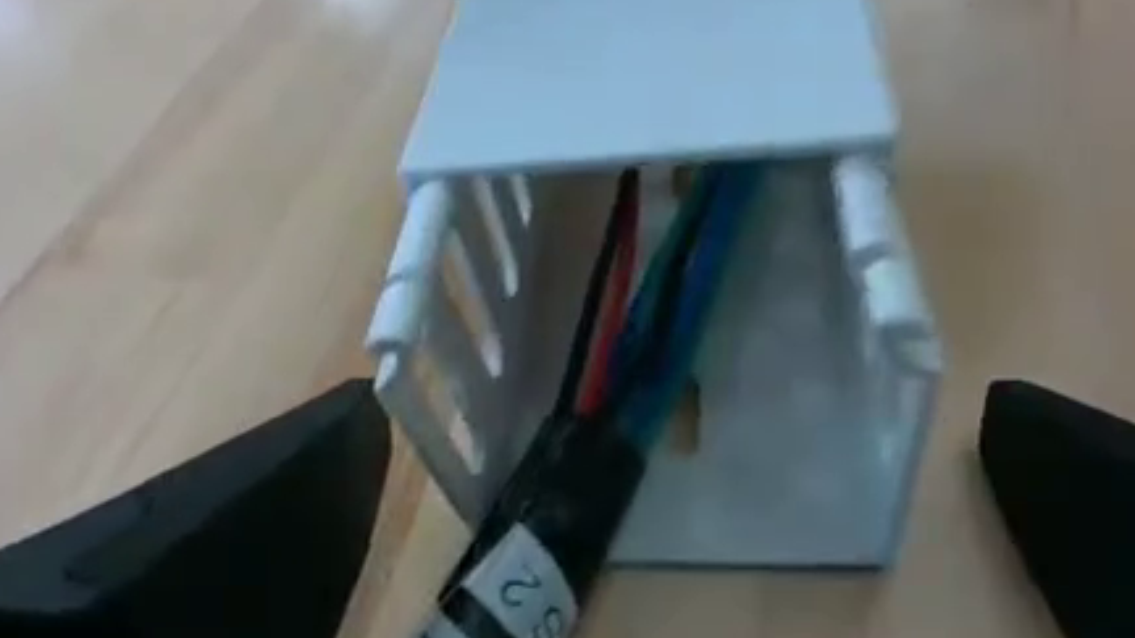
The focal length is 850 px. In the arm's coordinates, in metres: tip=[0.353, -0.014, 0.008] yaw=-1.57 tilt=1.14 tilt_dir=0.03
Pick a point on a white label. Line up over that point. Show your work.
White label: pixel (516, 584)
Spot straight below the gripper: (694, 482)
Error right in the picture ≈ -0.021 m
Error up in the picture ≈ -0.020 m
Picture right, in the arm's axes = (cos(yaw), sin(yaw)) = (cos(-1.57), sin(-1.57)) = (0.001, -1.000)
Picture up, in the arm's axes = (-sin(yaw), cos(yaw)) = (1.000, 0.001)
Move = error right · picture right + error up · picture up = -0.021 · (0.001, -1.000) + (-0.020) · (1.000, 0.001) = (-0.020, 0.021) m
New position = tip + move = (0.353, -0.014) + (-0.020, 0.021) = (0.333, 0.007) m
Length of the move = √((-0.020)² + 0.021²) = 0.029 m
Lined up to begin with (within 0.02 m)? 0.029 ≥ 0.02, so no
